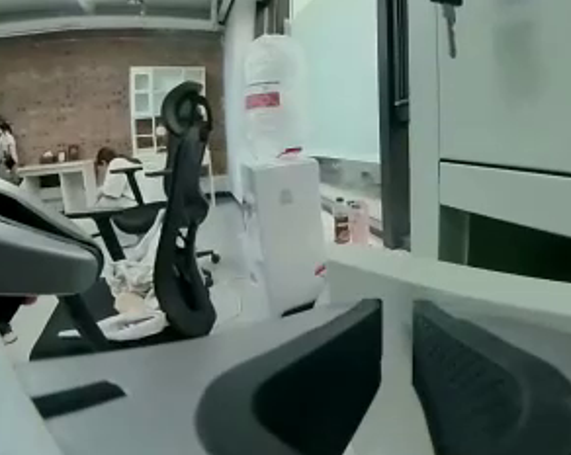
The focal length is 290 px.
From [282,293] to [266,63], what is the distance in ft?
3.226

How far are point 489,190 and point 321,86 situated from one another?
212.7 centimetres

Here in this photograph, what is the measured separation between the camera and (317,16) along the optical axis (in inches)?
74.51

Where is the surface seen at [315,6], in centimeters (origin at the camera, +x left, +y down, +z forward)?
(-12.0, -166.7, 189.7)

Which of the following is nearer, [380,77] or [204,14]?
[380,77]

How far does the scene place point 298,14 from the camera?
2.251 metres

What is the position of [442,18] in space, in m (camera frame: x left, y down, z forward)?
(-0.090, -0.129, 0.134)

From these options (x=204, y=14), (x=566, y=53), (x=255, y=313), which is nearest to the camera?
(x=566, y=53)

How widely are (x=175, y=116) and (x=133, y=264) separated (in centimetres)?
59.7

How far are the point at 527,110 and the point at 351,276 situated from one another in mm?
120

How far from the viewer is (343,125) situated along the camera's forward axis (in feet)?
5.958

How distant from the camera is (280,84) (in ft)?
3.720

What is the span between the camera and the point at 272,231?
1.279 m

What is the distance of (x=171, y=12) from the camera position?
3.599 metres

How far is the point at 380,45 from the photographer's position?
1.129 metres

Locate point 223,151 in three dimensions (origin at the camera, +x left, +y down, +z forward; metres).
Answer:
(0.942, -1.088, 4.480)

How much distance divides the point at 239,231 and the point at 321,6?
7.311ft

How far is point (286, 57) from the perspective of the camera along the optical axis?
111.0 cm

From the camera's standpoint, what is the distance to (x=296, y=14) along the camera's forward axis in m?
2.312

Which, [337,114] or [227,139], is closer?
[337,114]

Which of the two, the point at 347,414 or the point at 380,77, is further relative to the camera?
the point at 380,77

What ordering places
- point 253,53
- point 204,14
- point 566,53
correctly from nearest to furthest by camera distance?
point 566,53 → point 253,53 → point 204,14

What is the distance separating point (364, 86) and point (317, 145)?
81.2 centimetres
